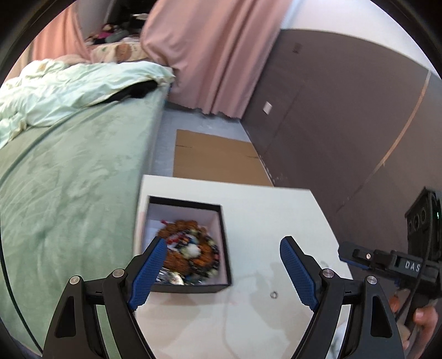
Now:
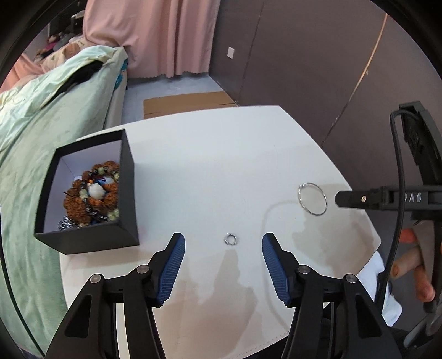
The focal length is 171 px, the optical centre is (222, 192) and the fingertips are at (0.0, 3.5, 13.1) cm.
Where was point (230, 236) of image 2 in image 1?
[274, 292]
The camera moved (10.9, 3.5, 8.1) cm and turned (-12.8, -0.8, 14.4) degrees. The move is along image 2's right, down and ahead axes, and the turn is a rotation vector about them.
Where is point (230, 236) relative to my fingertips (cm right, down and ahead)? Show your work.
In image 1: (274, 292)
Lens distortion: too large to triangulate
Estimated depth: about 17.5 cm
Right of the camera = (x - centre x) * depth / focal length = (230 - 222) * 17.5 / 171 = 0.8 cm
Down from the camera = (y - centre y) * depth / focal length = (236 - 192) * 17.5 / 171 = 4.5 cm
Offset = (right, down, depth) - fingertips = (0.8, 4.5, 17.5) - (0.0, 3.5, 13.1) = (0.8, 1.0, 4.4) cm
Between the fingers? no
